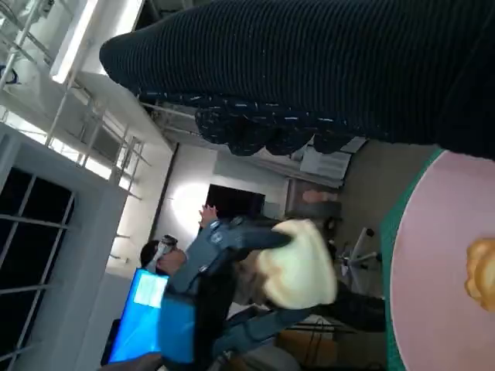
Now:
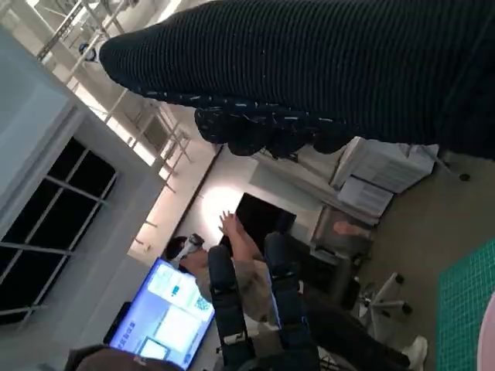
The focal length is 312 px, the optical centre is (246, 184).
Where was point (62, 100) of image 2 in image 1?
out of view
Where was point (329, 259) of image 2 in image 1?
hidden
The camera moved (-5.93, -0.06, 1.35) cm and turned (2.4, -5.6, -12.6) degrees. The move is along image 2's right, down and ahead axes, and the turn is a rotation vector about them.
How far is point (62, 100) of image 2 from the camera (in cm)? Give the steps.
In image 1: out of view, so can't triangulate
Depth ≈ 189.2 cm
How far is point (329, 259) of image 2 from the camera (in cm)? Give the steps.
In image 1: hidden, so can't triangulate
Depth ≈ 272.4 cm
